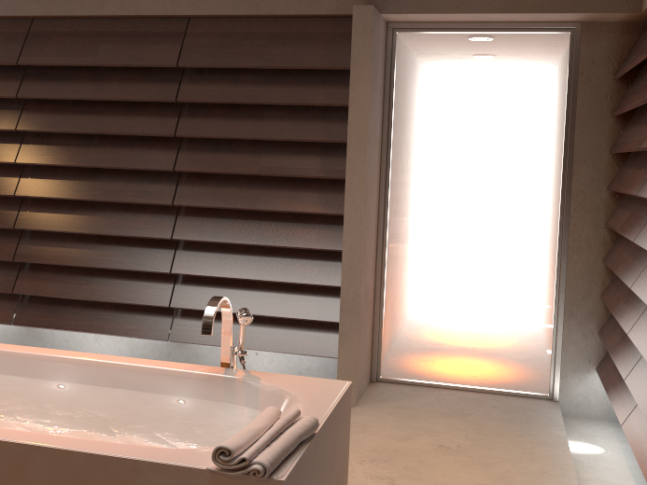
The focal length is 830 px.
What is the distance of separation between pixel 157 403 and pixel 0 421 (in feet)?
1.63

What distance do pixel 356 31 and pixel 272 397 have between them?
6.76 feet

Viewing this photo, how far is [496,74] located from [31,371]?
282cm

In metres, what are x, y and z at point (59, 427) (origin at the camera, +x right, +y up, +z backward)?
(-0.79, -0.55, -2.46)

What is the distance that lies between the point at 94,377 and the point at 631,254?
2.41 m

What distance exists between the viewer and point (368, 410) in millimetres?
4170

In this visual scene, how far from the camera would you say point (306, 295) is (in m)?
4.46

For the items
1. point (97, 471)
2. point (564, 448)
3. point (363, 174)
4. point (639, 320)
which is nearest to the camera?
point (97, 471)

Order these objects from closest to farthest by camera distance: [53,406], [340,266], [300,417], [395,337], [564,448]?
[300,417] → [53,406] → [564,448] → [340,266] → [395,337]

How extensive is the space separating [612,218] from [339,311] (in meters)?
1.46

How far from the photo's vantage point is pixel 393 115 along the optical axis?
4571 mm

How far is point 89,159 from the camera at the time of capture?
460cm

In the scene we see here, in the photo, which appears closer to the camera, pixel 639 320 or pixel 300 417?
pixel 300 417

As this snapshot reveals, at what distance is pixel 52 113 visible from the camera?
4668mm

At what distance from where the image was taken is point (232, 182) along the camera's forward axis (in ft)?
14.8

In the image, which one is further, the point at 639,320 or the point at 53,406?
the point at 639,320

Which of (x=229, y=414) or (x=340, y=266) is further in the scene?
(x=340, y=266)

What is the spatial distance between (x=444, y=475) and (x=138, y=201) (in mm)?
2225

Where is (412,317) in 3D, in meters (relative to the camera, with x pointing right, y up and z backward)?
(0.49, -0.42, -4.65)

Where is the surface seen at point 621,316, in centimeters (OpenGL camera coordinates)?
(130, -32, -372)

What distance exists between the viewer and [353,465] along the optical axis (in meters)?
3.43

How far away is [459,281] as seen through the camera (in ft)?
15.0

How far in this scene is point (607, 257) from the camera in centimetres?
429
